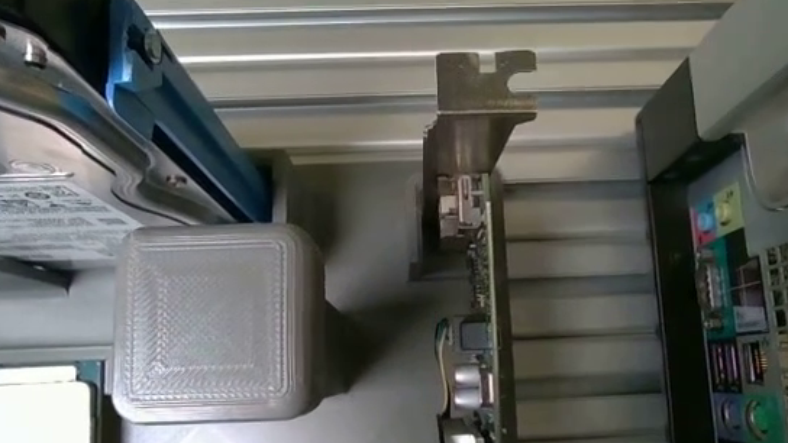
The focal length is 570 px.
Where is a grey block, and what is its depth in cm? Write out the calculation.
Pixel: (213, 325)
Endpoints: (115, 323), (325, 323)
Size in the image = 325 − 115 = 210 px
Real size ≈ 3.0 cm
Distance = focal length × real size ÷ size in the image = 570 × 3.0 ÷ 210 = 8.1 cm
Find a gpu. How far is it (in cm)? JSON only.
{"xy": [485, 377], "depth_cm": 14.3}
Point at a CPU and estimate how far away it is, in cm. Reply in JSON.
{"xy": [32, 440], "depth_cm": 19.6}
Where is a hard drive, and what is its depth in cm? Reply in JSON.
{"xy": [48, 159], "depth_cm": 11.3}
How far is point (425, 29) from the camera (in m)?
0.246
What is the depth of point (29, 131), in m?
0.101
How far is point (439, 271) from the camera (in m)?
0.215
